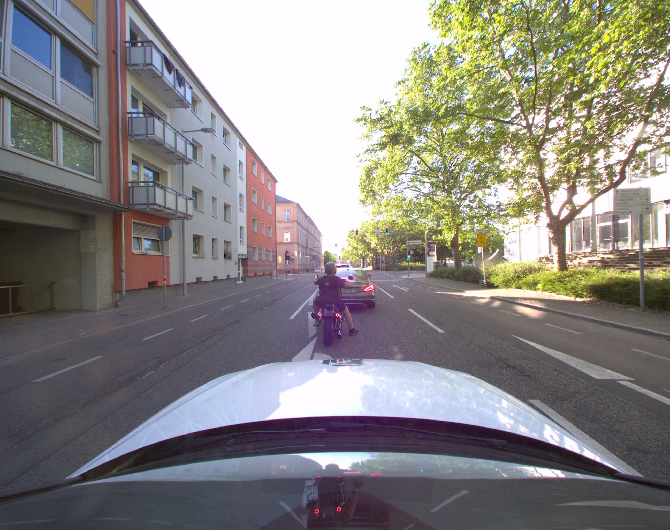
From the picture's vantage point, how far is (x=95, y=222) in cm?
888

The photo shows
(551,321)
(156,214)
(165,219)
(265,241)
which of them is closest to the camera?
(551,321)

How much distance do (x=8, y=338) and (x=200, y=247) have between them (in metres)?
10.0

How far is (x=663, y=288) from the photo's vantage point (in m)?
7.05

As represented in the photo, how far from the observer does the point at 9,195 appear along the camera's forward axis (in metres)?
6.56

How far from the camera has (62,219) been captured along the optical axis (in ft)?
27.3

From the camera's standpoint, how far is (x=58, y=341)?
18.8 ft

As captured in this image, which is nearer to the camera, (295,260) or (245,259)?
(245,259)

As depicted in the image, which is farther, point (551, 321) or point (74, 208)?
point (74, 208)

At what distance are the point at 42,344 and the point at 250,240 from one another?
18138 mm

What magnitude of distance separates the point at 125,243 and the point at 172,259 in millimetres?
2756

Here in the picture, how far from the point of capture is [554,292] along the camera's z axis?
1048 centimetres

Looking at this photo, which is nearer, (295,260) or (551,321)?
(551,321)

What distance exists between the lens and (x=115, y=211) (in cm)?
903

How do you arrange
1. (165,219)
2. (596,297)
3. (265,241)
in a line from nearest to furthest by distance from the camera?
(596,297) < (165,219) < (265,241)

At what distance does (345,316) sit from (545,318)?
5934mm

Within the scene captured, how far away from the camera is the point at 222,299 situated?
12810 millimetres

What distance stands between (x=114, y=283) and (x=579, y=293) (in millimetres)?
17571

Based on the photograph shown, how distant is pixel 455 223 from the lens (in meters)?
20.6

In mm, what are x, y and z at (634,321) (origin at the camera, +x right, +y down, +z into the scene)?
(7346, 1420, 6251)

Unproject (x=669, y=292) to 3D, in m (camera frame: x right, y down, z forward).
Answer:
(9.00, 0.79, 6.85)

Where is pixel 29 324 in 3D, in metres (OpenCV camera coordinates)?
(-8.54, 1.66, 6.90)

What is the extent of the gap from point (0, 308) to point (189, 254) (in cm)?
657
